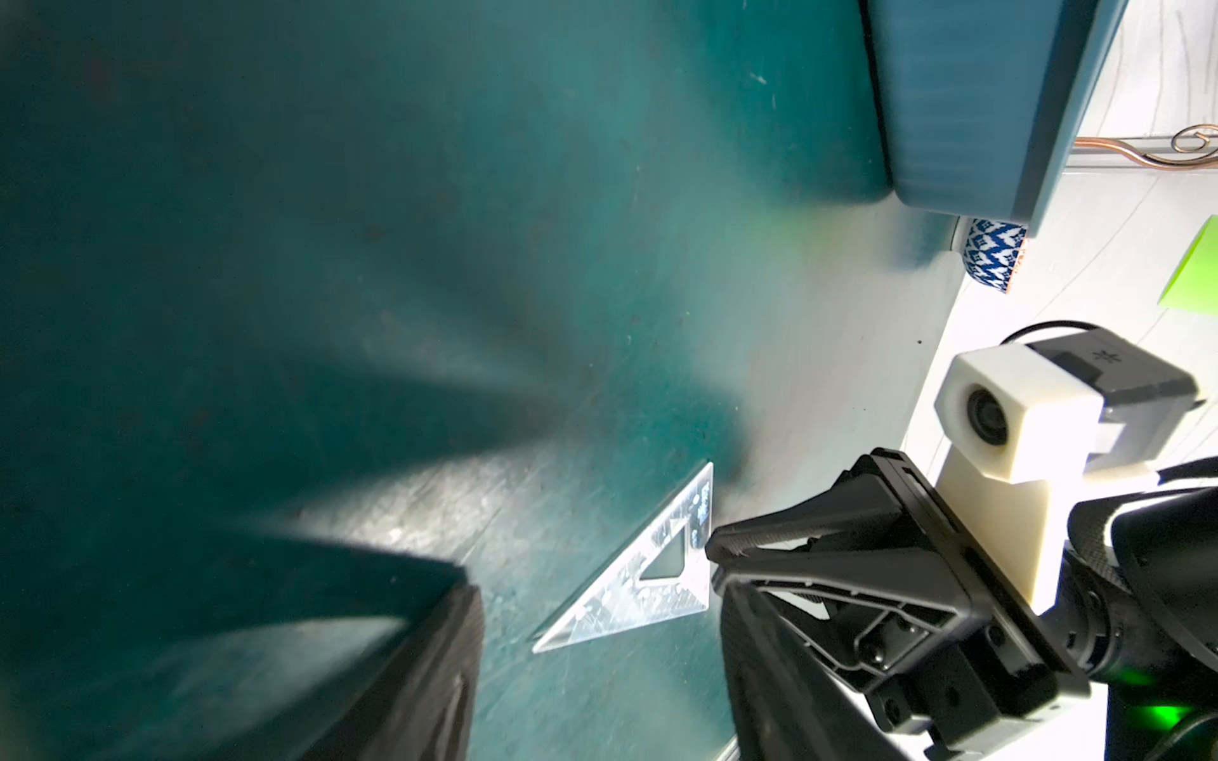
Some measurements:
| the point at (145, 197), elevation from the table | 0.0 cm |
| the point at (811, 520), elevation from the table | 3.2 cm |
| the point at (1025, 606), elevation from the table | 9.8 cm |
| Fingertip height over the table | 2.1 cm |
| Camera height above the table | 6.8 cm |
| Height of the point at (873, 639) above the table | 6.4 cm |
